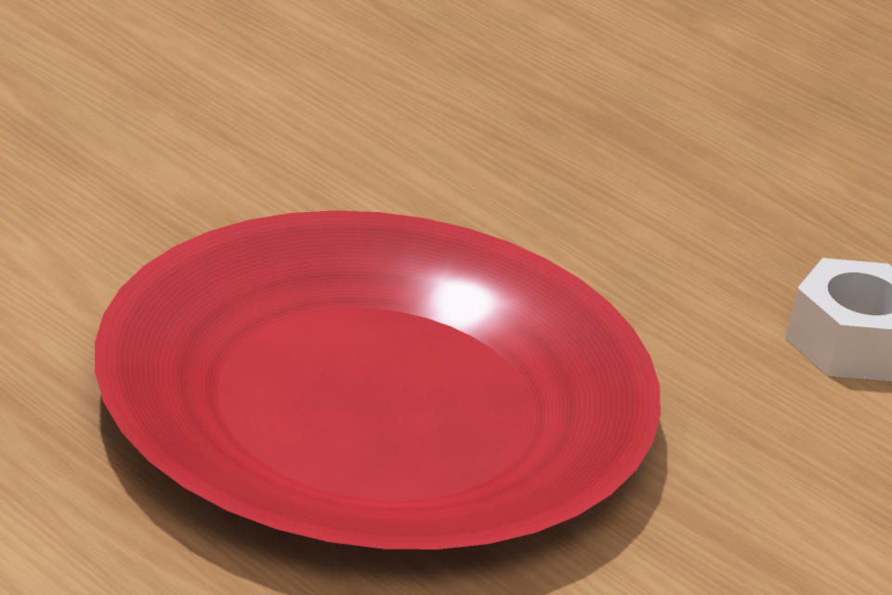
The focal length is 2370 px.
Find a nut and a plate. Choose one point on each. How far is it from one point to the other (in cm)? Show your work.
Nut: pixel (846, 319), depth ≈ 75.2 cm
Plate: pixel (377, 379), depth ≈ 72.4 cm
Offset in the image plane ≈ 14.9 cm
Depth offset = 75.2 − 72.4 = 2.8 cm
Straight-line distance = √(offset in the image plane² + depth offset²) = √(14.9² + 2.8²) = 15.2 cm
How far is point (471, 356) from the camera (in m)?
0.74
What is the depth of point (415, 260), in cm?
76.6
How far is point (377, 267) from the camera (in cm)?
76.3
